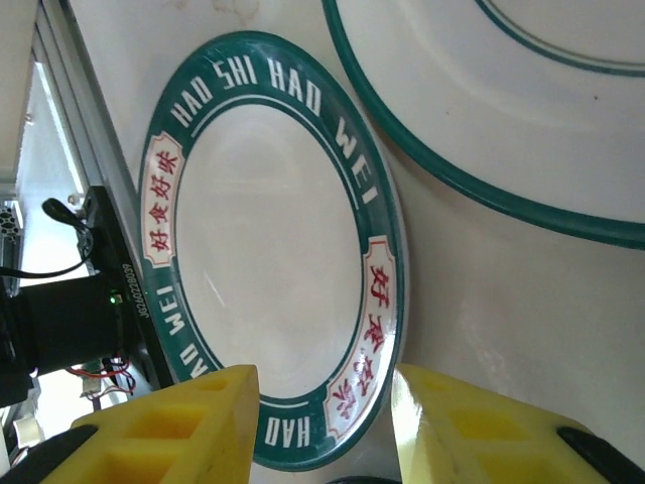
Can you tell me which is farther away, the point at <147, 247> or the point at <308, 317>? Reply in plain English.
Farther: the point at <147, 247>
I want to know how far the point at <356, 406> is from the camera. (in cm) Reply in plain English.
Roughly 13.4 centimetres.
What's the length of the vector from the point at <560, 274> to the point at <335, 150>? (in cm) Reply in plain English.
Roughly 7.7 centimetres in a straight line.
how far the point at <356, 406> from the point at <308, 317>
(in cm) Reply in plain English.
Somewhere around 4.2 centimetres.
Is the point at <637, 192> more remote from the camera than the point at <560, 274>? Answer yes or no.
no
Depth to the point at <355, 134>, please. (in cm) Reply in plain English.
About 12.0 centimetres.
